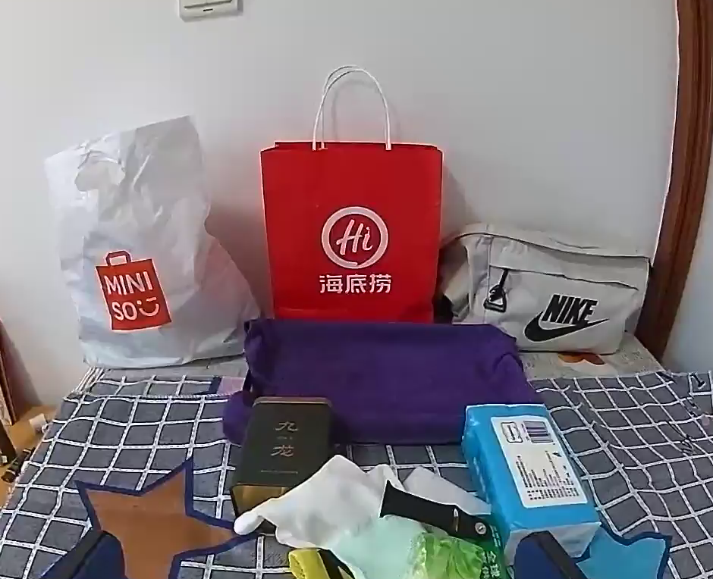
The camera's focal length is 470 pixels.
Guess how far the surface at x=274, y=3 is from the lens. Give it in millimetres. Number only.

588

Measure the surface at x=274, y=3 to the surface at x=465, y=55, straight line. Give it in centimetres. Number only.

28.6

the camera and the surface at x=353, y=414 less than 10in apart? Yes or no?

no

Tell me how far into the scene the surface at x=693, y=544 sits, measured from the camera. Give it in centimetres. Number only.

33.2

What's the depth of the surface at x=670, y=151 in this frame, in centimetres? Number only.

71.4

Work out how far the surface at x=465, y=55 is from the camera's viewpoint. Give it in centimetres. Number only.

64.3

